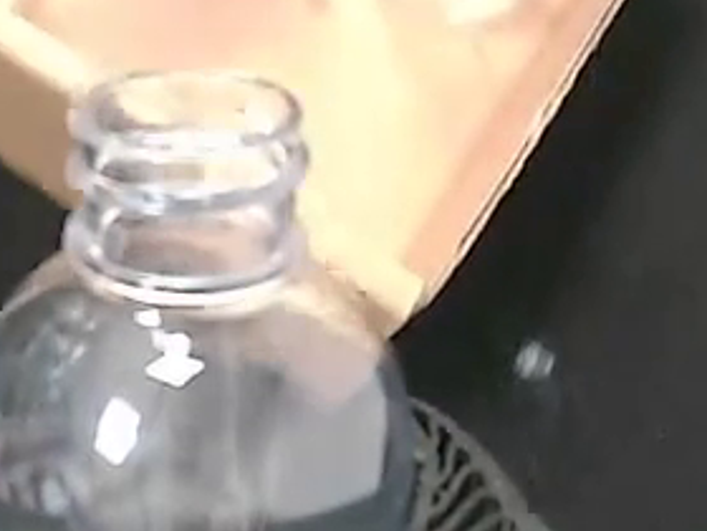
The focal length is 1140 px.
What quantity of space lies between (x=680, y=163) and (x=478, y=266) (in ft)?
0.179

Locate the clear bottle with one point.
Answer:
(172, 299)

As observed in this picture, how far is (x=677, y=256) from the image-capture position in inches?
10.08

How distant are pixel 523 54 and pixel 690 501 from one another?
0.101 m

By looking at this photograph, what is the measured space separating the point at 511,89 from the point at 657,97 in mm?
36

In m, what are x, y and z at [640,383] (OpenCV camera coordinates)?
(0.059, 0.024, 0.245)

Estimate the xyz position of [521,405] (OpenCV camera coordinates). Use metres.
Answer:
(0.034, 0.028, 0.238)

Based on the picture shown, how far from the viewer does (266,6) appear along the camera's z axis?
25.3 cm

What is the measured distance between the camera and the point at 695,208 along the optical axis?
0.855 ft

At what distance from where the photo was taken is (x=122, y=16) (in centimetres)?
24.4

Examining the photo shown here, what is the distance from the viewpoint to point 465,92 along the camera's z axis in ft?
0.836

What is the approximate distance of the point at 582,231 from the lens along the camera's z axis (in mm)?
253

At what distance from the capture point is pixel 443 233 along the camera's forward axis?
214mm

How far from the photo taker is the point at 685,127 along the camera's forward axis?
0.876 feet
